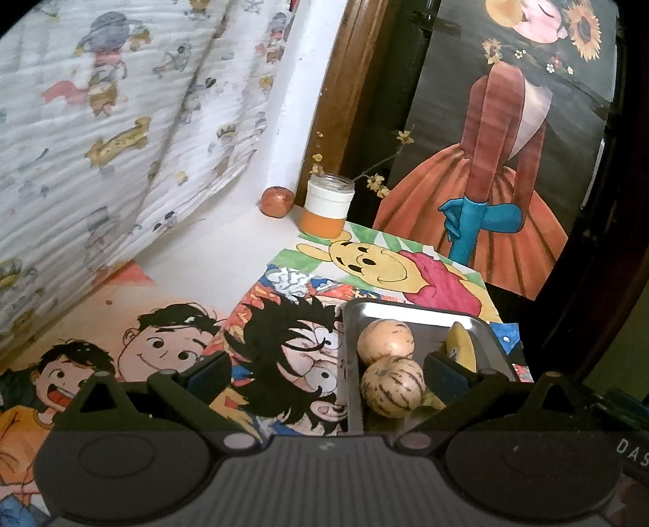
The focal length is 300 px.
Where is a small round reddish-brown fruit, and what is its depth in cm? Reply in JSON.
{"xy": [277, 202], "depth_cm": 54.2}
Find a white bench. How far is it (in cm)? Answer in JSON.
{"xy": [211, 260], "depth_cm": 37.5}
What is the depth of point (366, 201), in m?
0.804
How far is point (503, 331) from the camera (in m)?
0.373
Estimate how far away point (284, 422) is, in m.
0.206
